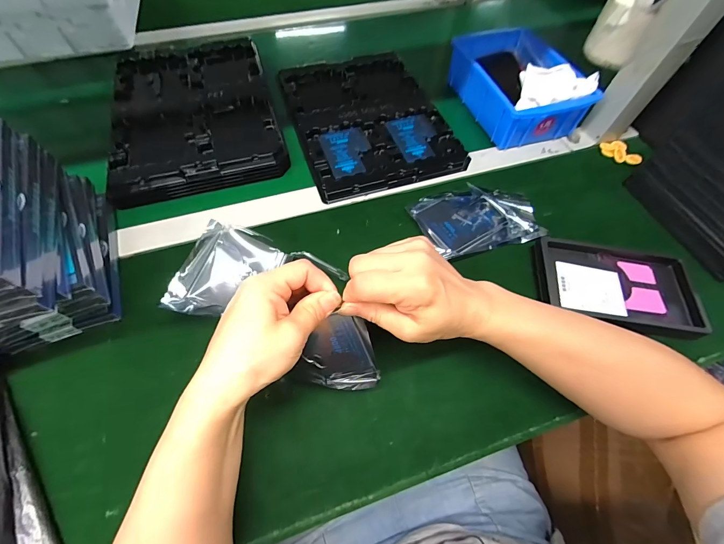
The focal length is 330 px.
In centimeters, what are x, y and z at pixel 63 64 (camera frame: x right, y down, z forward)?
(-53.0, -36.8, 58.3)

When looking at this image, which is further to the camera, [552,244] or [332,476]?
[552,244]

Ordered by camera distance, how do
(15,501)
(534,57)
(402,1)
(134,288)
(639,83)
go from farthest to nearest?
(402,1) > (534,57) > (639,83) > (134,288) > (15,501)

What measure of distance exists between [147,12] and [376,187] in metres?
0.63

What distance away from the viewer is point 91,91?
0.63m

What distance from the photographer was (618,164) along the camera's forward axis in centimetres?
47.5

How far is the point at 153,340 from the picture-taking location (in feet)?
1.12

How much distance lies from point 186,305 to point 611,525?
0.58m

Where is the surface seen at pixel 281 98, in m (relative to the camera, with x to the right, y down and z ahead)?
(-0.133, -0.284, 0.539)

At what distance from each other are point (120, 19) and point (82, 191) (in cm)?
40.7

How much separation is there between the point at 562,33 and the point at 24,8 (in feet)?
3.33

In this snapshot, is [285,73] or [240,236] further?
[285,73]

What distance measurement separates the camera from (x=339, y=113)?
0.49 meters

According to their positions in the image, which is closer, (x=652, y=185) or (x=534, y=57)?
(x=652, y=185)

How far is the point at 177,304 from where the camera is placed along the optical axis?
0.31 m

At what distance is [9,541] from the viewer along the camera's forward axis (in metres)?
0.24

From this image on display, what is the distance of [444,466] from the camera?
279mm

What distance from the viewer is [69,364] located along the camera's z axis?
1.031ft

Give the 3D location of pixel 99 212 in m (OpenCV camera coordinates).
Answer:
(-0.302, -0.068, 0.377)

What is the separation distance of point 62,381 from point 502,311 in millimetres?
397

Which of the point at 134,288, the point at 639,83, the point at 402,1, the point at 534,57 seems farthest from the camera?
the point at 402,1

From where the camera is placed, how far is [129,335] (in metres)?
0.34

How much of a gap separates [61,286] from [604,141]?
0.69 m
